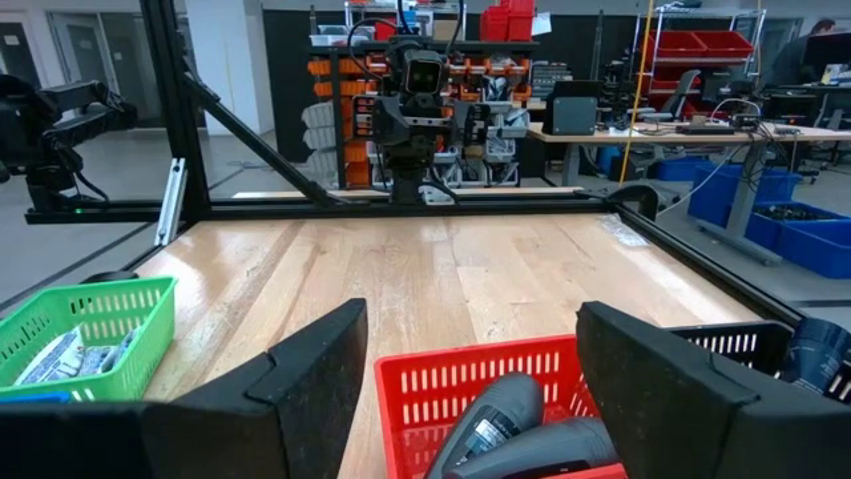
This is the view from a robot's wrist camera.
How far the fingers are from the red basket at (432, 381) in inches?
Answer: About 7.9in
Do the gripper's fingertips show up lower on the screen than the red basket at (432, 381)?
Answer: No
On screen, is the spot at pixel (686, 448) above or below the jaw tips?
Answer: Below
